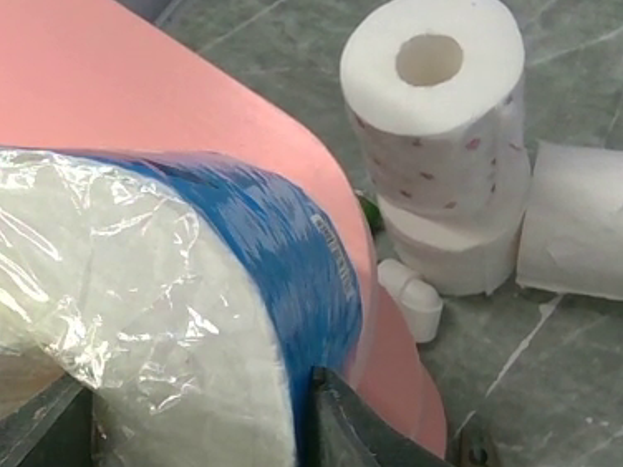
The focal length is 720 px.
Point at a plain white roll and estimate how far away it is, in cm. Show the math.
Pixel: (612, 206)
Edge pixels: (597, 294), (618, 150)
Span in the image = sqrt((618 - 597)**2 + (294 - 150)**2) = 146 px
Actual span ~ 10.3 cm
Depth = focal length * actual span / span in the image = 720 * 10.3 / 146 = 50.8 cm
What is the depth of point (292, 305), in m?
0.132
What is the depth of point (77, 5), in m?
0.345
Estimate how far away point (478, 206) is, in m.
0.492
